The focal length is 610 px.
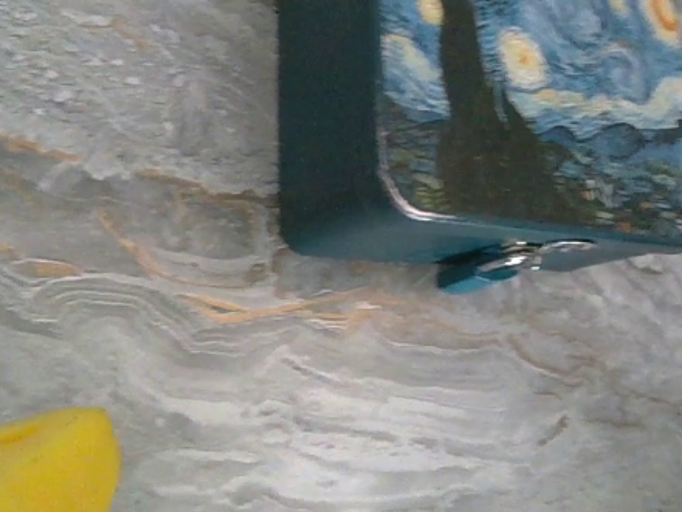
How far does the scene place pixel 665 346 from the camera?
33.4 centimetres

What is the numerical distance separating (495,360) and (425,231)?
0.349 feet

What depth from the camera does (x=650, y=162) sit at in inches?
9.02

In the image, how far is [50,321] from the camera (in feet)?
0.616

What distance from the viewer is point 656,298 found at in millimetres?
338

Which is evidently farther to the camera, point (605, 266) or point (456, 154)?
point (605, 266)

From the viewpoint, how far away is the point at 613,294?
318 millimetres

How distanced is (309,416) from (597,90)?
161 mm

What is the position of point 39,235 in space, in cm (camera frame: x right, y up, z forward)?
(-8.9, 0.7, 19.0)

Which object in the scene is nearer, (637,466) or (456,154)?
(456,154)

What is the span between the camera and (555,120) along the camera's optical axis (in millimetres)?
204

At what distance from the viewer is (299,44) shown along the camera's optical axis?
0.220 meters

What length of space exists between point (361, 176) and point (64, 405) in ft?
0.355

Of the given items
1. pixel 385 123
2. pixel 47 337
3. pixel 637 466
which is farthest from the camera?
pixel 637 466

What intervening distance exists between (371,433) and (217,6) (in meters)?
0.172

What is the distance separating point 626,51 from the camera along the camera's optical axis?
0.235 metres

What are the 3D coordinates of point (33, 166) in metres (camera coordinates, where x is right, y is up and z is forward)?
(-0.093, 0.027, 0.192)

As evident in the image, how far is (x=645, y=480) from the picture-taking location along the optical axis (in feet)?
0.999

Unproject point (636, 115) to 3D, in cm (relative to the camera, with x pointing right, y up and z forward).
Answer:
(11.8, 5.6, 23.0)

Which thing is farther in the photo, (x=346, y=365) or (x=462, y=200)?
(x=346, y=365)

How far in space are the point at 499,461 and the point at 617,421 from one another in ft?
0.275

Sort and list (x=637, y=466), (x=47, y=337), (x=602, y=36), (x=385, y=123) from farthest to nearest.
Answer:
(x=637, y=466) > (x=602, y=36) > (x=47, y=337) > (x=385, y=123)

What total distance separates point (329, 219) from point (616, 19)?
5.96 inches
